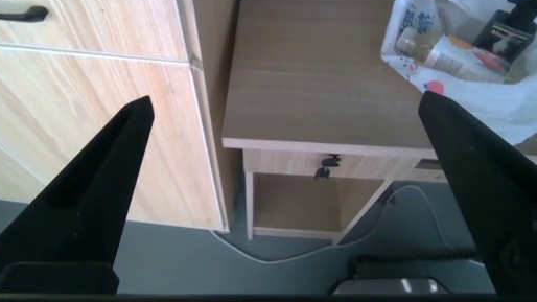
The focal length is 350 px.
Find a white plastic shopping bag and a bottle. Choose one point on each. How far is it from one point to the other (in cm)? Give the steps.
White plastic shopping bag: pixel (448, 2), depth ≈ 62.9 cm
Bottle: pixel (505, 39), depth ≈ 52.4 cm
Gap in the image plane ≈ 9.5 cm
Depth gap = 62.9 - 52.4 = 10.5 cm
Straight-line distance = √(gap in the image plane² + depth gap²) = √(9.5² + 10.5²) = 14.2 cm
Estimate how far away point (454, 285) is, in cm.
105.6
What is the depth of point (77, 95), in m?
0.53
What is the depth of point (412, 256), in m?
1.10
